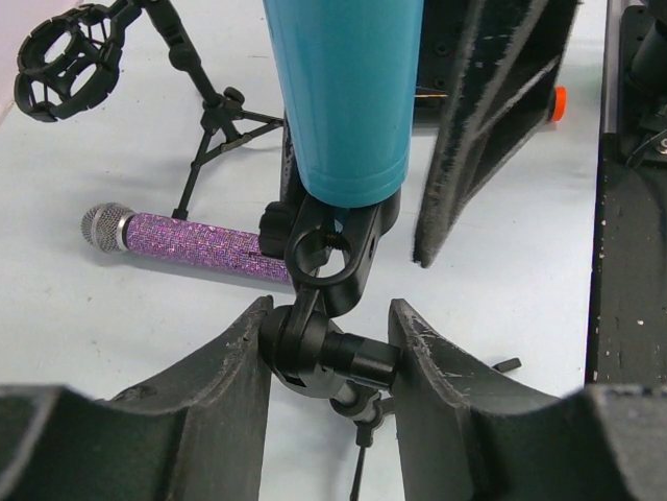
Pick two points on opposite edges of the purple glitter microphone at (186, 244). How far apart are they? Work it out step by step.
True span ≈ 3.9 cm
Edge pixels: (183, 263), (190, 222)
Span in pixels = √((190 - 183)² + (263 - 222)²) = 42 px
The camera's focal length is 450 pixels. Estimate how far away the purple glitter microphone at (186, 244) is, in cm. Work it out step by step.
Distance from the camera = focal length × true span / span in pixels = 450 × 3.9 / 42 = 41.8 cm
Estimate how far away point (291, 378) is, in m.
0.119
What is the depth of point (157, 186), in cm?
49.2
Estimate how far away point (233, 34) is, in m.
0.576
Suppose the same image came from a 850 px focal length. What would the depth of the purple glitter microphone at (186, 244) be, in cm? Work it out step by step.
Distance from the camera = focal length × true span / span in pixels = 850 × 3.9 / 42 = 78.9 cm
